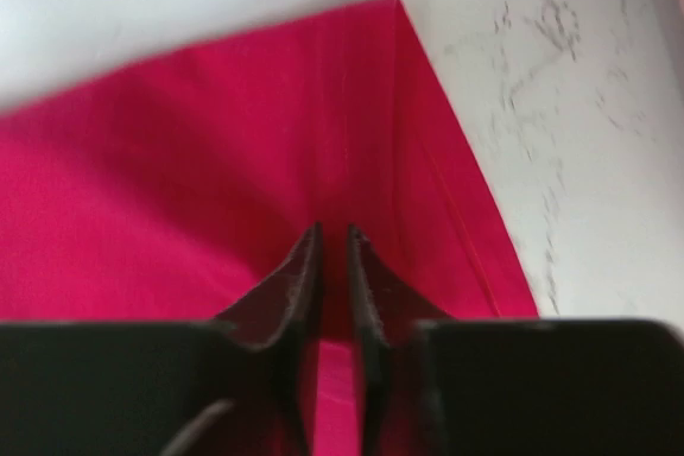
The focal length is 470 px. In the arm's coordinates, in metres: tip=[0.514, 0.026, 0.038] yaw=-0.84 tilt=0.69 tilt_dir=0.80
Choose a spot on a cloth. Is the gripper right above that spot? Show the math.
Cloth: at (140, 195)
Going straight down, the gripper lands at: (335, 229)
Error right in the image ≈ -0.066 m
Error up in the image ≈ 0.011 m
Image right, in the arm's axes = (cos(yaw), sin(yaw)) = (cos(-0.84), sin(-0.84)) = (0.667, -0.745)
Image up, in the arm's axes = (-sin(yaw), cos(yaw)) = (0.745, 0.667)
Move = error right × image right + error up × image up = -0.066 × (0.667, -0.745) + 0.011 × (0.745, 0.667) = (-0.036, 0.057) m
New position = tip + move = (0.514, 0.026) + (-0.036, 0.057) = (0.478, 0.083) m
Length of the move = √((-0.036)² + 0.057²) = 0.067 m
Lined up (within 0.02 m)? 0.067 ≥ 0.02, so no
